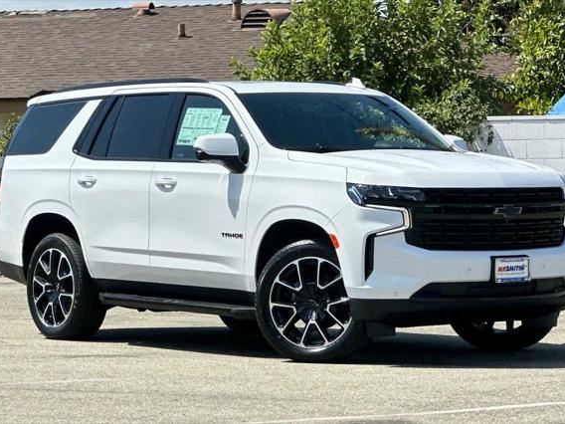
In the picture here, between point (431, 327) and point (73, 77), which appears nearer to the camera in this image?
point (431, 327)

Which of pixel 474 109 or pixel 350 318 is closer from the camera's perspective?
pixel 350 318

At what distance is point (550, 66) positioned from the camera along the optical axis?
930 inches

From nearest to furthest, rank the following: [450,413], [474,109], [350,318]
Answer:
[450,413]
[350,318]
[474,109]

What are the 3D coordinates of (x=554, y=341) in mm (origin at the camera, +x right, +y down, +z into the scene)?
(2167, 1034, 12753)

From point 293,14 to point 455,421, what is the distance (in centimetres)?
1370

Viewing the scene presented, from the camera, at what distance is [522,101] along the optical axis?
78.3 ft

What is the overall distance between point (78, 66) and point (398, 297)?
23578mm

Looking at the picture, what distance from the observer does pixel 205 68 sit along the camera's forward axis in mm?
32154

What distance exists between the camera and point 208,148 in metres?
11.4

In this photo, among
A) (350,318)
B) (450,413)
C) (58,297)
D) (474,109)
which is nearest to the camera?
(450,413)

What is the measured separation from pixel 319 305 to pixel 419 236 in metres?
0.90

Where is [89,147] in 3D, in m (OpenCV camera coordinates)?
(-1.57, -0.52, 12.96)

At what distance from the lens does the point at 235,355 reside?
39.0 feet

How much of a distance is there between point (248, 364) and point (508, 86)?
1212cm

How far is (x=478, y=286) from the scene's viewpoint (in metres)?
10.8

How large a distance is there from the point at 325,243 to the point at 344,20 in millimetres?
10318

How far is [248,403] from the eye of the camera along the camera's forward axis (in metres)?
9.21

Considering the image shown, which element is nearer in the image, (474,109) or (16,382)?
(16,382)

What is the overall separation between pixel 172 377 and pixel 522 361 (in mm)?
2589

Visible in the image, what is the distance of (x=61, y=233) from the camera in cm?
1319

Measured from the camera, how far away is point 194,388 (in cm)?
987

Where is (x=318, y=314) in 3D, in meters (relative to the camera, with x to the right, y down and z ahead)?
(0.25, 0.70, 11.03)
